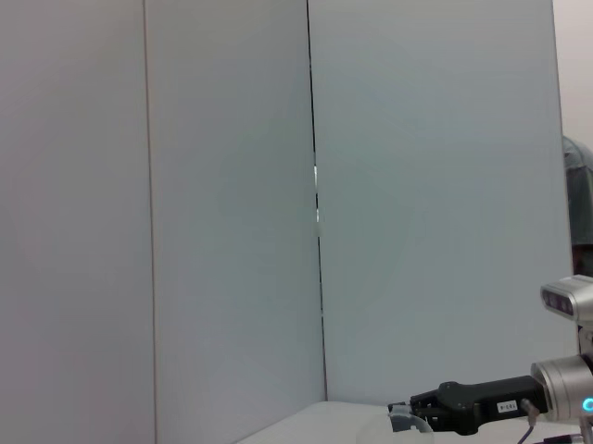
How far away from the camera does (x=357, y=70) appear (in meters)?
0.966

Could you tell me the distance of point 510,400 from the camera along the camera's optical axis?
0.525m

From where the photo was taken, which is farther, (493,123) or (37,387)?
(493,123)

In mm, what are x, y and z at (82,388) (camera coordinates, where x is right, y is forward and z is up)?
(-206, 565, -163)

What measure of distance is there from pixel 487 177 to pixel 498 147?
0.046 metres

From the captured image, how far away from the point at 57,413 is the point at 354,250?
0.545 m

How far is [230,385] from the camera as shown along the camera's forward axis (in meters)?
0.758

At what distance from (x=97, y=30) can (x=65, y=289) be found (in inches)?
11.01

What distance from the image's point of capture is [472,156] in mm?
855

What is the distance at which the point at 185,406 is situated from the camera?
68.5 centimetres

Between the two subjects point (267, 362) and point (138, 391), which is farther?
point (267, 362)

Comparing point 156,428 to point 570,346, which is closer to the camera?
point 156,428

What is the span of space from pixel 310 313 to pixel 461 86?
436 millimetres

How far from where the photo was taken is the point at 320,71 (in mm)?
1006

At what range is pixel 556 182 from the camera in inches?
31.33

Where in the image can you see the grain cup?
(406, 427)

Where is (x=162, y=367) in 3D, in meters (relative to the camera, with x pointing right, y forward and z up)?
(-0.148, 0.658, -0.167)

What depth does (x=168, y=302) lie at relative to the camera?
67.1 cm
